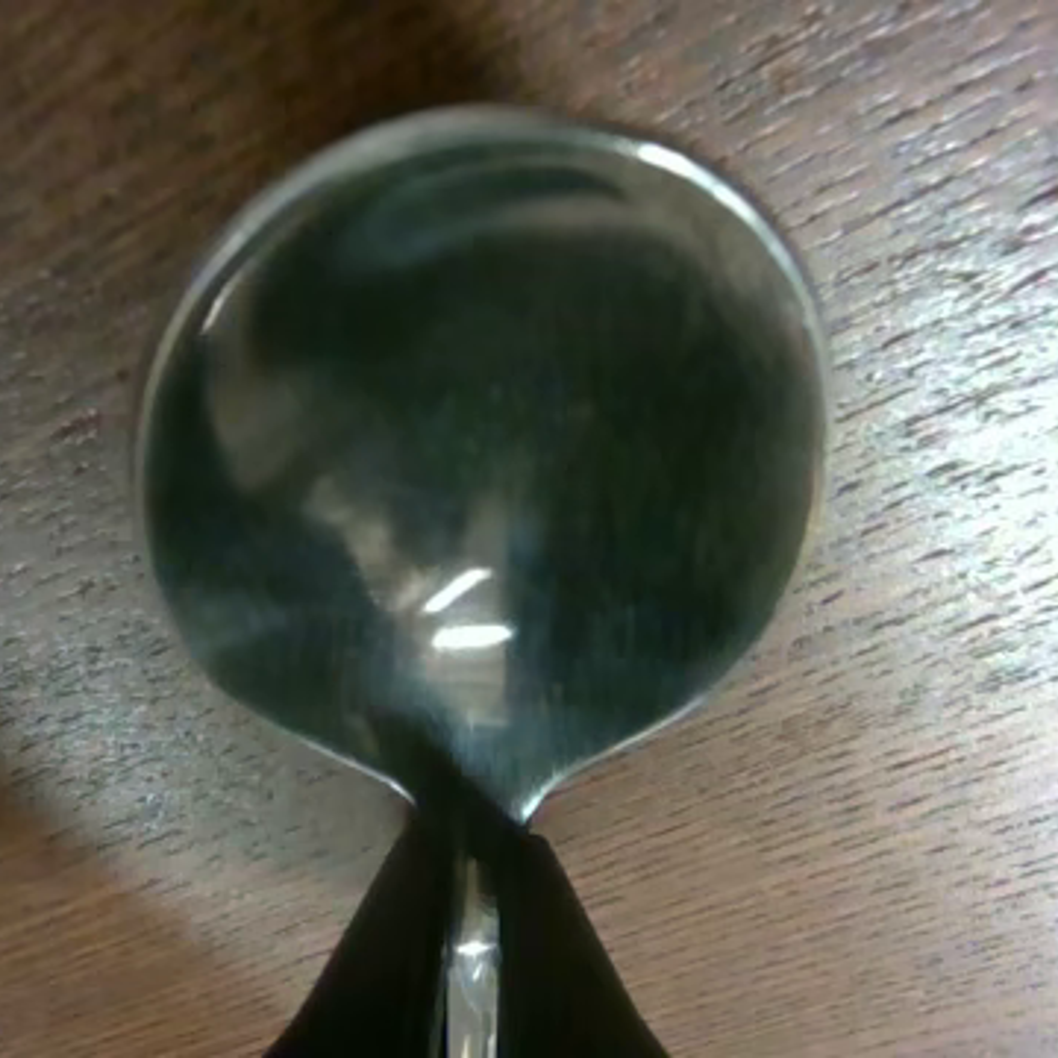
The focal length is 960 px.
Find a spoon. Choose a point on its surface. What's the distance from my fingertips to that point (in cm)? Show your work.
Where the fingertips would meet: pixel (462, 875), depth ≈ 9.5 cm
Spoon: pixel (483, 415), depth ≈ 6.4 cm
Ahead = object depth - fingertip depth = 6.4 - 9.5 = -3.1 cm
Right of the fingertips ≈ 0.1 cm
Down from the fingertips ≈ -4.2 cm
Distance = √(ahead² + right² + down²) = √((-3.1)² + 0.1² + (-4.2)²) = 5.2 cm
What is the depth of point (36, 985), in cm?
10.8
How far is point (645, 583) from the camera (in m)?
0.07
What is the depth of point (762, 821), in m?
0.10
